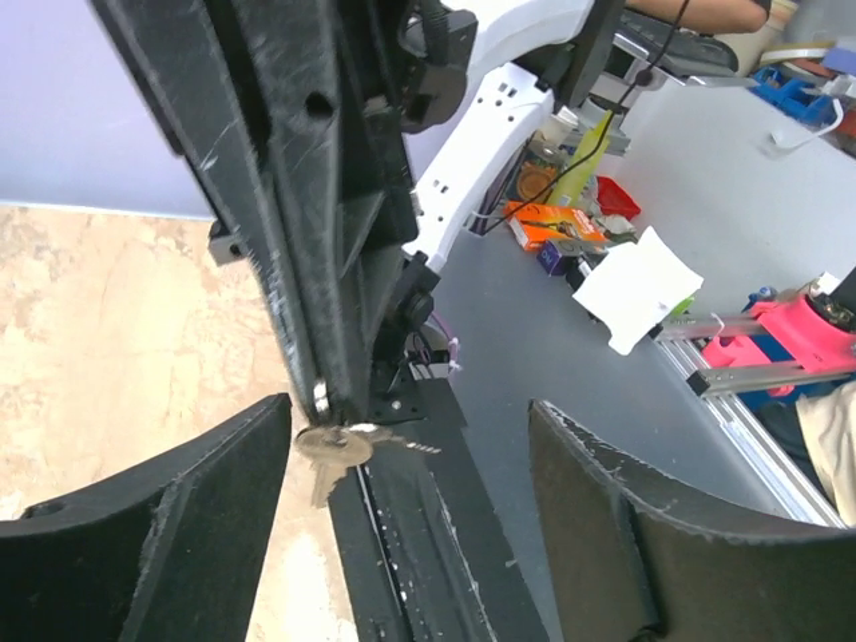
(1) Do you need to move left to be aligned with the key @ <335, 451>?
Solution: Yes.
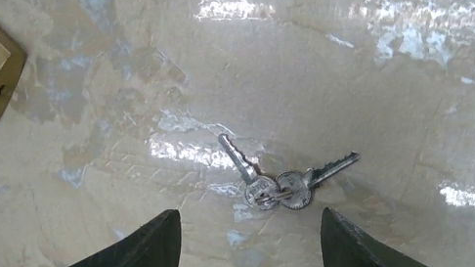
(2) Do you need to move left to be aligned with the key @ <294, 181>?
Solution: No.
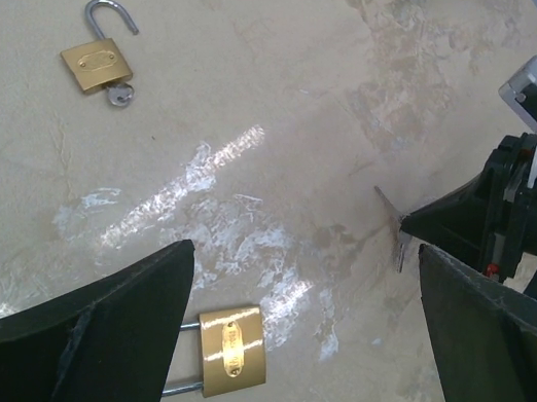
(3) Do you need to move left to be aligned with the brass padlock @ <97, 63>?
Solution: Yes.
